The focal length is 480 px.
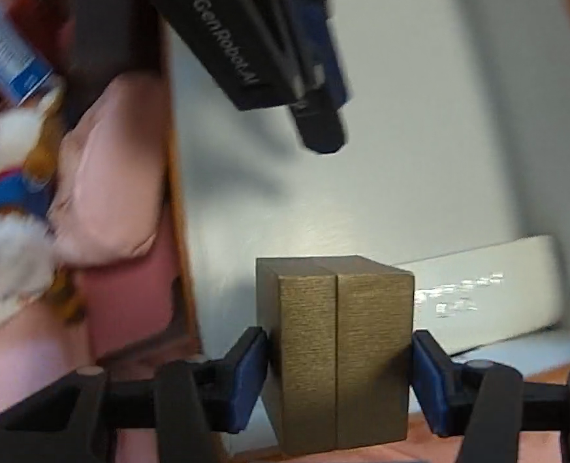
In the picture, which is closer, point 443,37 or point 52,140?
point 52,140

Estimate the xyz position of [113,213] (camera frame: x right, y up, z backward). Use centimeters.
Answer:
(-7.4, 0.7, -19.9)

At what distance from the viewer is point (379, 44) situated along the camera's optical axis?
29.7 centimetres

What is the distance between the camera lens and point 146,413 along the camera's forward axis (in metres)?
0.087

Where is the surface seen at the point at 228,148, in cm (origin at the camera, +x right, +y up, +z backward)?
(-3.3, 4.8, -27.8)

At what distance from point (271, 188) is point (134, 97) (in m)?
0.101

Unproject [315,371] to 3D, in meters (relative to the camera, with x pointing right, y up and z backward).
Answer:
(0.007, -0.035, -0.116)

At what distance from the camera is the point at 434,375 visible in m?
0.096

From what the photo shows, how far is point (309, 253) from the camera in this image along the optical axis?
276 mm

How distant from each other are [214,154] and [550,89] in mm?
200

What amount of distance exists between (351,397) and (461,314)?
0.151 m

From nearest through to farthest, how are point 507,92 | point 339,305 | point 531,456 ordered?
point 339,305 < point 531,456 < point 507,92

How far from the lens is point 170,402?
7.9 cm

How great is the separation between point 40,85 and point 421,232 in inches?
9.26

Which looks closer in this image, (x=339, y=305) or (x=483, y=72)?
(x=339, y=305)

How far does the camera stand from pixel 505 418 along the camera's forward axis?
6.8 centimetres

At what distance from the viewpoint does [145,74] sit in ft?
0.682

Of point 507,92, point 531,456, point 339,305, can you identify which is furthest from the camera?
point 507,92

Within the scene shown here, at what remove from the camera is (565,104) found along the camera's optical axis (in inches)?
9.10

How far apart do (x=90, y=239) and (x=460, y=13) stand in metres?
0.280

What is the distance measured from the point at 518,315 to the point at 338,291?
0.178 metres

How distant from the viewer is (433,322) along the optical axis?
0.808ft

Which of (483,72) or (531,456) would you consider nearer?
(531,456)
